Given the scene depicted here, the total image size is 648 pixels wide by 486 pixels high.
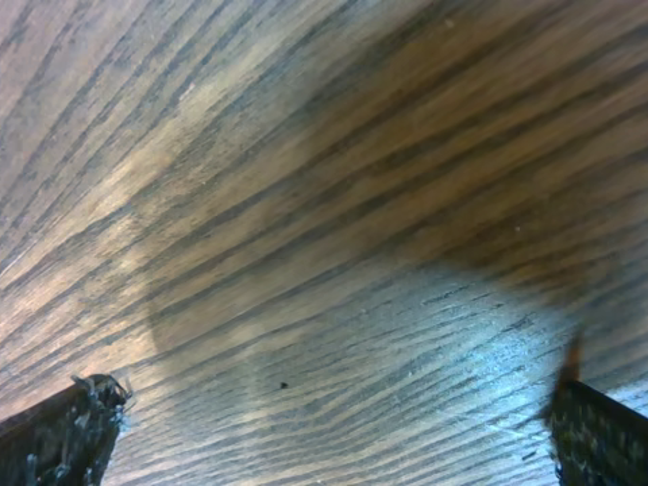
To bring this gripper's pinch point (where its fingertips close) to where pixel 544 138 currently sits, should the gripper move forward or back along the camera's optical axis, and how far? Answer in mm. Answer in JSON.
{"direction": "back", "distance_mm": 23}

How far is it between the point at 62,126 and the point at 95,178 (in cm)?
1.2

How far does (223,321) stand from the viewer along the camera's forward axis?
107 mm

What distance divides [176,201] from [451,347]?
2.66 inches

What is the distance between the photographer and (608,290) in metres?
0.08

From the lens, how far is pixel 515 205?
78 mm

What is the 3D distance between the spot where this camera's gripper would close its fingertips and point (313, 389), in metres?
0.02

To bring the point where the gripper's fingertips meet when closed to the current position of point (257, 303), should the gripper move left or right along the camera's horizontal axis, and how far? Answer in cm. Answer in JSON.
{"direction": "left", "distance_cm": 1.9}

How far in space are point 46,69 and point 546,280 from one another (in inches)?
4.22

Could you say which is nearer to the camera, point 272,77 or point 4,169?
point 272,77

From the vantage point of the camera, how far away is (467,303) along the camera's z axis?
89mm

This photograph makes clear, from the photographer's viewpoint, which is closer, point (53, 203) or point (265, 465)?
point (53, 203)

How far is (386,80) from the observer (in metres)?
0.07

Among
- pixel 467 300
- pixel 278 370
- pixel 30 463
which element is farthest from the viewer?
pixel 278 370

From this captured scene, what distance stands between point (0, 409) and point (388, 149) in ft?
0.50

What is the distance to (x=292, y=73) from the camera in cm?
7.8

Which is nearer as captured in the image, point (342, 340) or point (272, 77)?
point (272, 77)

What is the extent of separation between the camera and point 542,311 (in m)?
0.09

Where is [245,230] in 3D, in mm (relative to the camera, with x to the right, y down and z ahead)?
(-17, -3, 94)

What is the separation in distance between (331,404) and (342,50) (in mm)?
82

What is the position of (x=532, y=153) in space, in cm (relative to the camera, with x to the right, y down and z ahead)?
(3.6, -1.5, 7.4)

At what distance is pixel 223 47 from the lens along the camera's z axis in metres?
0.08

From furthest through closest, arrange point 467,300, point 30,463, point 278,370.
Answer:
point 278,370
point 467,300
point 30,463

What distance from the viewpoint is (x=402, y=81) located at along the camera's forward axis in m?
0.07

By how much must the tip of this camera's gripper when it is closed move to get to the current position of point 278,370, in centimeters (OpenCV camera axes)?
(-1.5, -0.3, 1.5)

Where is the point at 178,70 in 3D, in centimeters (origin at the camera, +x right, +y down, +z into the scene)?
(-2.7, -3.2, 8.2)
